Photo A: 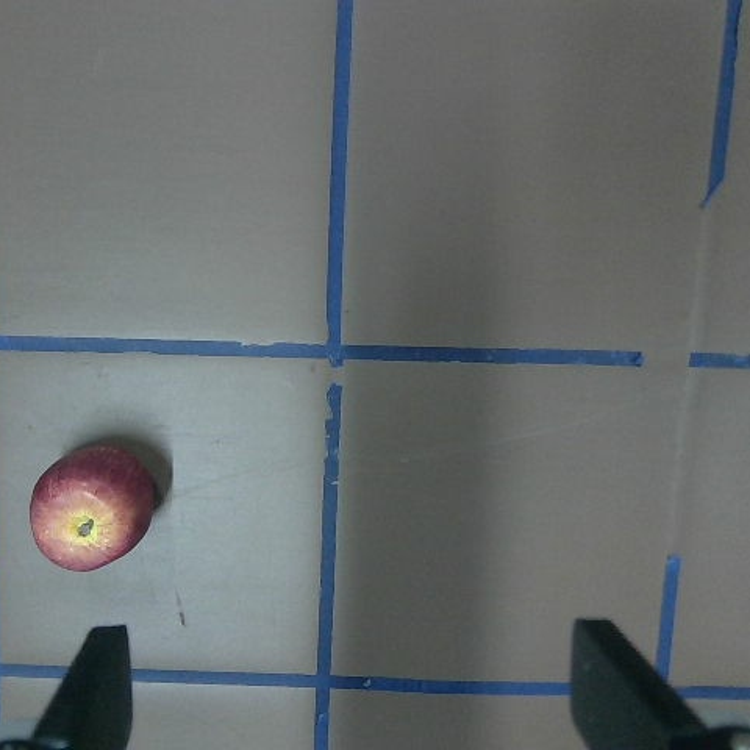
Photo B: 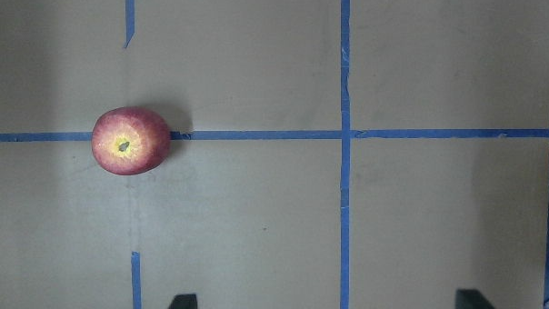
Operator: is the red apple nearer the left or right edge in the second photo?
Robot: left
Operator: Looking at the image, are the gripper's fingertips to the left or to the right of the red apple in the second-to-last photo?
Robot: right
